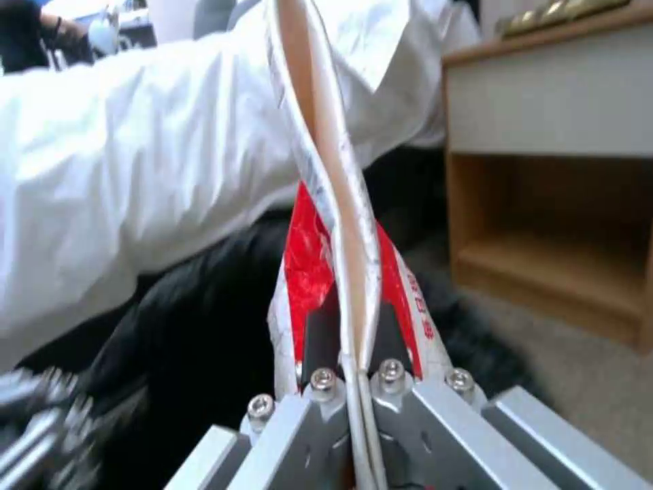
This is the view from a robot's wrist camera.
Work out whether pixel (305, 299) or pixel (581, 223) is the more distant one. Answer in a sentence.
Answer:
Pixel (581, 223) is deeper.
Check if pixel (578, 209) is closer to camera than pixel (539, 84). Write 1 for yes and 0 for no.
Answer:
0
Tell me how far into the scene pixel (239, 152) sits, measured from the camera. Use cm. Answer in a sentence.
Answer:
The depth is 53.4 cm.
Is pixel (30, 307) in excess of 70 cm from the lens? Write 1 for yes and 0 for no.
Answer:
0
